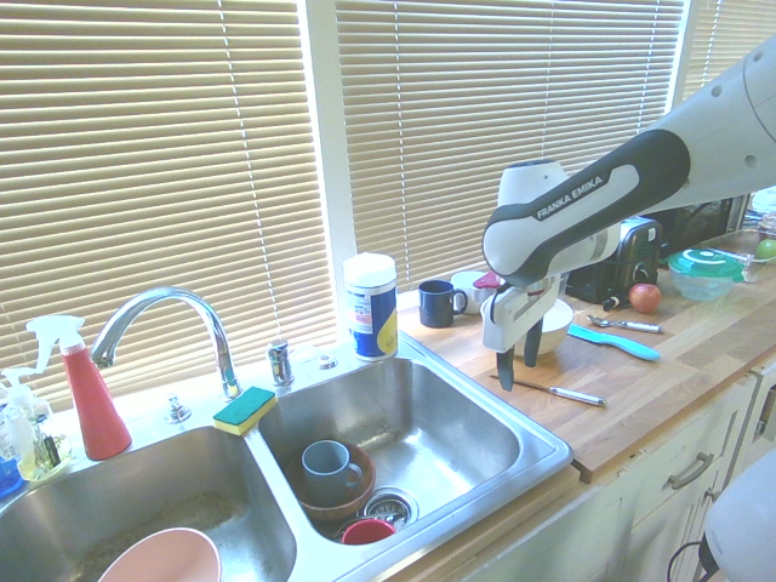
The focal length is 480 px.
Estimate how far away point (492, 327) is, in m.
0.67
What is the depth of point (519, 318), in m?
0.70
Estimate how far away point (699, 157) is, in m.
0.39
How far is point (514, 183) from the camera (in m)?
0.63
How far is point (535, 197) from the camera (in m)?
0.63
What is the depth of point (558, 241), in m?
0.50
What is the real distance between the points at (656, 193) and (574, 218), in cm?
8.0
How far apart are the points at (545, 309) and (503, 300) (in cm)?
13.7
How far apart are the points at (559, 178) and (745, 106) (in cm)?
24.9
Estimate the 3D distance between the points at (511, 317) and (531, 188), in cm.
18.1
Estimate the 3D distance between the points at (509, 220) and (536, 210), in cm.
3.8
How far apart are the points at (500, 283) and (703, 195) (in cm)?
31.7
